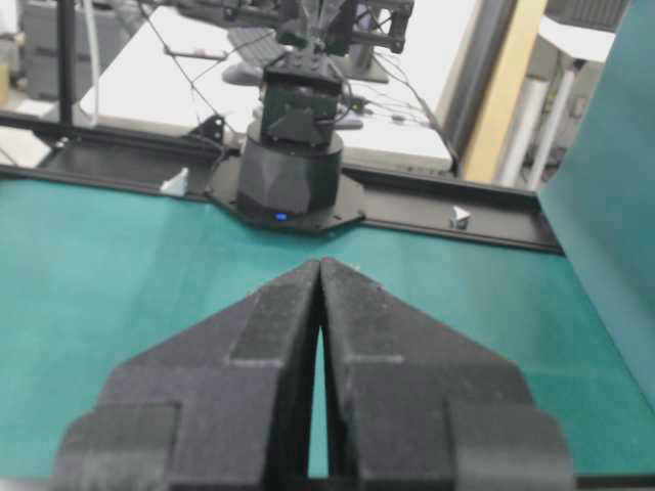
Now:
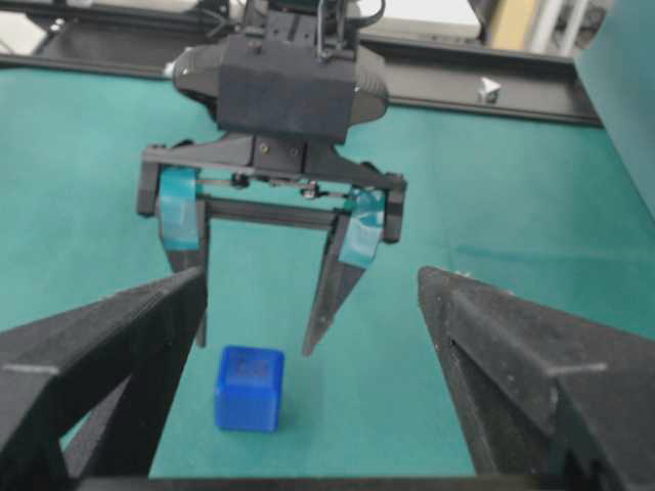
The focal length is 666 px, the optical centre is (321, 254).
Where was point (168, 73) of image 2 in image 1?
[165, 190]
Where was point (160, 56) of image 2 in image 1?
[156, 174]
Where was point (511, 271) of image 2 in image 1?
hidden
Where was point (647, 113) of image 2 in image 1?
[602, 242]
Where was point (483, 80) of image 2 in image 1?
[454, 208]
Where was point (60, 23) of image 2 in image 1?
[65, 140]
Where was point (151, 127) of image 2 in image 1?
[145, 238]
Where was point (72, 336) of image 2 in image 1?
on the gripper
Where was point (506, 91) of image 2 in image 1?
[475, 219]
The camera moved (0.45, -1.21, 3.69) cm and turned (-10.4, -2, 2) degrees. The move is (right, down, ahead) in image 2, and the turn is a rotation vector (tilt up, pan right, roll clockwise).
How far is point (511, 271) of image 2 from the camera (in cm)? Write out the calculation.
Same point in image 1: hidden, so can't triangulate
Depth: about 55.7 cm
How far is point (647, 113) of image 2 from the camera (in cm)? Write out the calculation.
Same point in image 1: (602, 242)
Lens distortion: small
With the camera's turn undone = (602, 242) rotated by (10.4, 2, -2) degrees = (634, 107)
Shift in x = 634 - 647 = -13 px
Pixels from centre = 634 - 321 = 313 px
Depth = (focal length * move right - pixels from centre * move ahead) / shift = (666 * 0.45 - 313 * 3.69) / (-13) = (299.7 - 1154.97) / (-13) = -855.27 / (-13) = 65.8 cm
